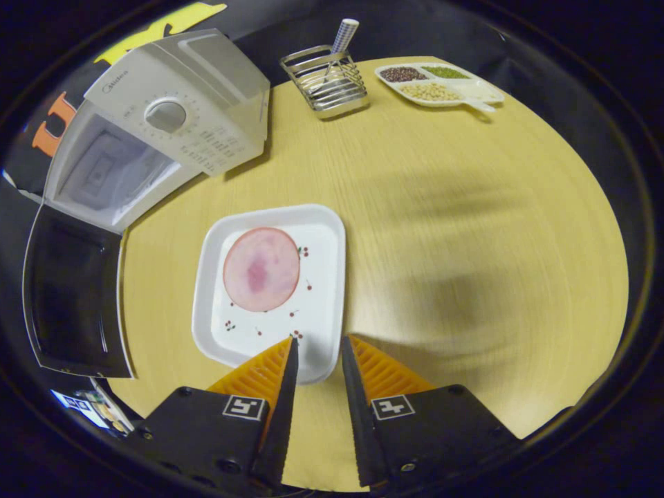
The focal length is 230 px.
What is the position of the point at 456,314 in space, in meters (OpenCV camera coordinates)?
(0.089, 0.051, 0.131)

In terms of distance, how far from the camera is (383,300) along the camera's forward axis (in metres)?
0.151

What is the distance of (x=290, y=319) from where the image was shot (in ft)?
0.548

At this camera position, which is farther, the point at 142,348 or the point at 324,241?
the point at 142,348

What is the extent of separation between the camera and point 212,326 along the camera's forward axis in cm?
18.6

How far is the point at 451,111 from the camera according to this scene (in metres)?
0.182

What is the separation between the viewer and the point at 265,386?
80mm

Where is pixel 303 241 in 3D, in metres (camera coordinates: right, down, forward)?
(-0.024, -0.007, 0.186)

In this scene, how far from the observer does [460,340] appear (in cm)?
12.4

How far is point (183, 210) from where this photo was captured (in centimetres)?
27.2

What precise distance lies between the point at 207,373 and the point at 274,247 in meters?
0.177

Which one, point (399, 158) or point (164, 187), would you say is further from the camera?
point (164, 187)

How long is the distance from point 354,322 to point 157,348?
0.951 feet

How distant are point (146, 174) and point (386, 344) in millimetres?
466

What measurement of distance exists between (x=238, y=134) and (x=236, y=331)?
0.758ft

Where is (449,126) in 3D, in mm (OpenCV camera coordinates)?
(131, -151, 178)

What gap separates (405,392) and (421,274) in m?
0.095

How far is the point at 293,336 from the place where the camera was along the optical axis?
0.530 ft

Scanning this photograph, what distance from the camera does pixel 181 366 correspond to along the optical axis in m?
0.188

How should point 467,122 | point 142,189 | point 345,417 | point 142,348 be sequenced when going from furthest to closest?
point 142,189
point 142,348
point 467,122
point 345,417

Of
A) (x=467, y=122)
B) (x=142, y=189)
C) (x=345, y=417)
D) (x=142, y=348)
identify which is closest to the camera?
(x=345, y=417)

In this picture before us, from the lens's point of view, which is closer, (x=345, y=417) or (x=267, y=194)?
(x=345, y=417)

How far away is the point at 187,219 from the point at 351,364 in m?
0.290
